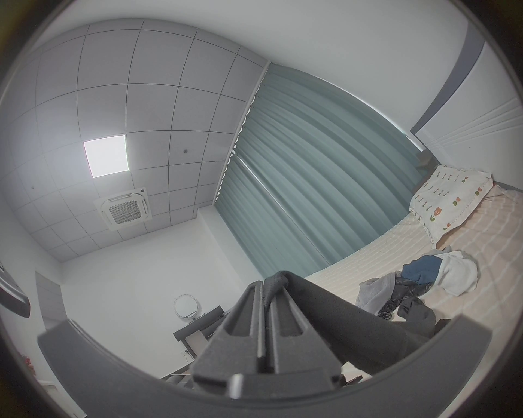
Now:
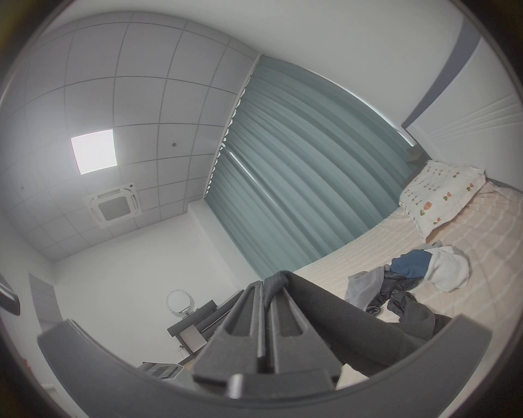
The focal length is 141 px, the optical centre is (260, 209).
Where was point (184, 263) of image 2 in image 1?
[192, 268]
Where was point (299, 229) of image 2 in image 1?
[309, 235]
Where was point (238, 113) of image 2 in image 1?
[248, 120]
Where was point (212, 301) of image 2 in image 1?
[219, 307]
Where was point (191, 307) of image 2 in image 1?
[197, 312]
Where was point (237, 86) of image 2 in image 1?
[247, 94]
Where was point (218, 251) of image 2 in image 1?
[226, 256]
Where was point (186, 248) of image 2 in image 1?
[195, 253]
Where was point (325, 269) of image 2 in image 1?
[335, 276]
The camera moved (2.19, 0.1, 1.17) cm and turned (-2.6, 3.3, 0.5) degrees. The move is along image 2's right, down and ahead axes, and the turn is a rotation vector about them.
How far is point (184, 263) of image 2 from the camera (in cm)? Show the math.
Same point in image 1: (192, 268)
Lens distortion: too large to triangulate
Depth by eye ≈ 277.6 cm
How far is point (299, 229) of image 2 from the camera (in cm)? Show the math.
Same point in image 1: (309, 235)
Lens distortion: small
With the camera's turn undone = (309, 235) rotated by (2.6, -3.3, -0.5) degrees = (300, 228)
Shift in x = 300 - 299 = 1 px, too small to triangulate
Depth by eye ≈ 196.8 cm
